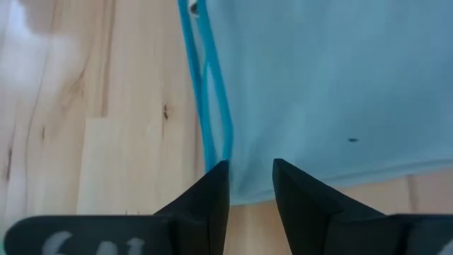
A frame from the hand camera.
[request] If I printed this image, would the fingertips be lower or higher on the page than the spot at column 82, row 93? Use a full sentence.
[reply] The fingertips are lower in the image.
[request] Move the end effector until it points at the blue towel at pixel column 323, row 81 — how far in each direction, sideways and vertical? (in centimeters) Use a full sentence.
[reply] Along its own axes, the gripper should go toward the blue towel by 4.7 cm right and 3.5 cm up.
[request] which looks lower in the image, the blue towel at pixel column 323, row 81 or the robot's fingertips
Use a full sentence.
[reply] In the image, the robot's fingertips appear lower than the blue towel at pixel column 323, row 81.
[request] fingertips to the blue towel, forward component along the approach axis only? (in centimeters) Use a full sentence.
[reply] The forward distance from the fingertips along the gripper's axis to the blue towel is 4.4 cm.
